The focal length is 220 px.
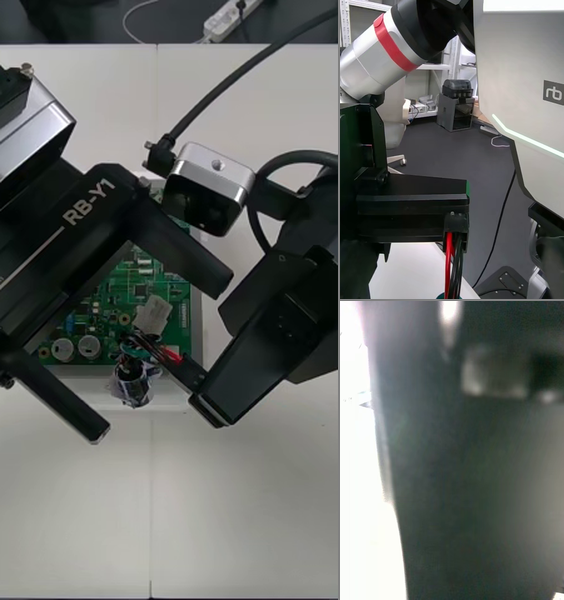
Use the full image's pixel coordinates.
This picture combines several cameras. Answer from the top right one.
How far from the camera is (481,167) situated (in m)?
2.473

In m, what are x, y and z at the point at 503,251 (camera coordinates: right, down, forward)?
(0.348, 0.689, 1.475)

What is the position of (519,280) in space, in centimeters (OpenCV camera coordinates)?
(34.4, 67.2, 111.3)

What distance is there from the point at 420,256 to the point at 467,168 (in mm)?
1962

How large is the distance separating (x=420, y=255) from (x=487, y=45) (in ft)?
1.455

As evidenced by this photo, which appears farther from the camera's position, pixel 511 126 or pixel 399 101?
pixel 399 101

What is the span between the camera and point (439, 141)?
298.5 cm

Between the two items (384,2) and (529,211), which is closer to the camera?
(529,211)

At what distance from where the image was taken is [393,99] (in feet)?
5.689

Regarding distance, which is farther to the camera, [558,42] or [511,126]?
[511,126]

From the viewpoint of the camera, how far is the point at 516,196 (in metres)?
2.047

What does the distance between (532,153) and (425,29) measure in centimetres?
23.5

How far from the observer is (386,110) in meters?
1.734

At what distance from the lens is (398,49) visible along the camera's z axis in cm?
33.3

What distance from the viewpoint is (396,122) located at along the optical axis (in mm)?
1790

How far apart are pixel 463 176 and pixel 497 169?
44.3cm

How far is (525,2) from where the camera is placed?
146mm
